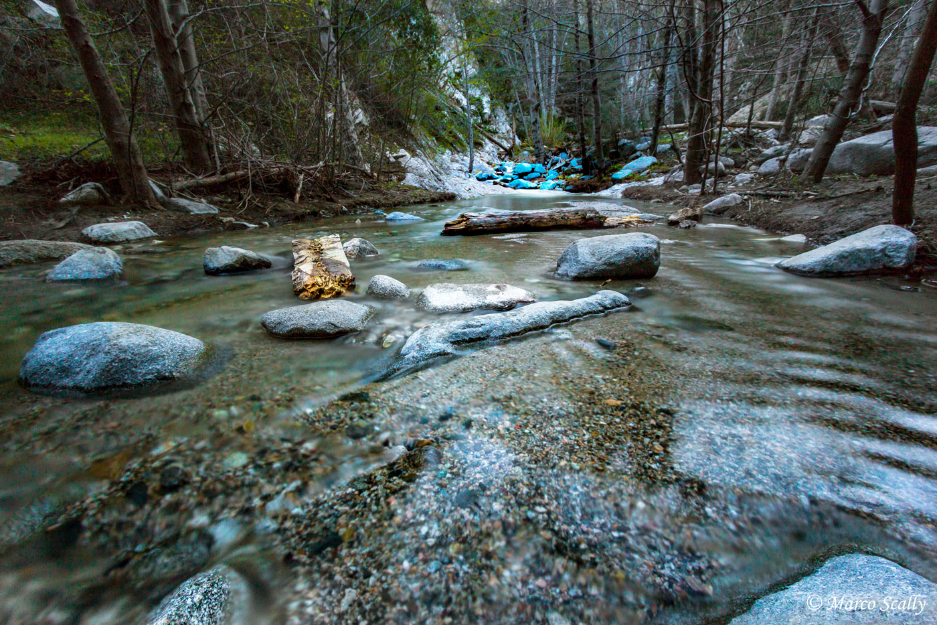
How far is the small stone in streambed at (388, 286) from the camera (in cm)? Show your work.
Edges: (368, 283), (410, 292)
Physical size ≈ 30.7 cm
Size in pixels = sqrt((410 - 368)^2 + (292 - 283)^2) = 43 px
Focal length ≈ 380 px
Depth = focal length * physical size / size in pixels = 380 * 30.7 / 43 = 271.3 cm
